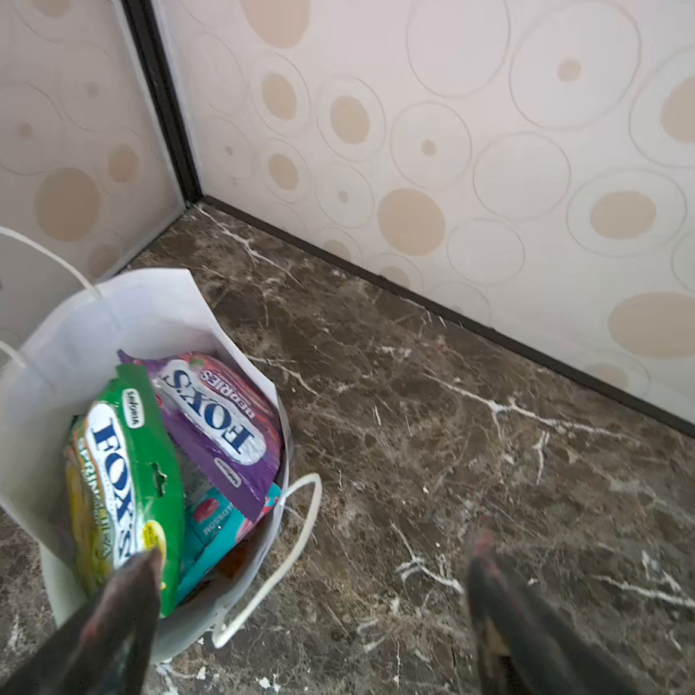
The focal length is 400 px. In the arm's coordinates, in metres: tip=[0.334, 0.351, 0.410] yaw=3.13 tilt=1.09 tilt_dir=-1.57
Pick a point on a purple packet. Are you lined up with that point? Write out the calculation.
Purple packet: pixel (223, 424)
Where the gripper would land if lowered straight down: (320, 633)
Gap right in the picture ≈ -0.065 m
Gap up in the picture ≈ 0.104 m
Picture right, in the arm's axes = (cos(yaw), sin(yaw)) = (cos(3.13), sin(3.13)) = (-1.000, 0.012)
Picture up, in the arm's axes = (-sin(yaw), cos(yaw)) = (-0.012, -1.000)
Move = gap right × picture right + gap up × picture up = -0.065 × (-1.000, 0.012) + 0.104 × (-0.012, -1.000) = (0.064, -0.105) m
Target = tip + move = (0.334, 0.351) + (0.064, -0.105) = (0.398, 0.246) m
Length of the move = √(0.064² + (-0.105)²) = 0.123 m
Lined up (within 0.02 m)? 0.123 ≥ 0.02, so no
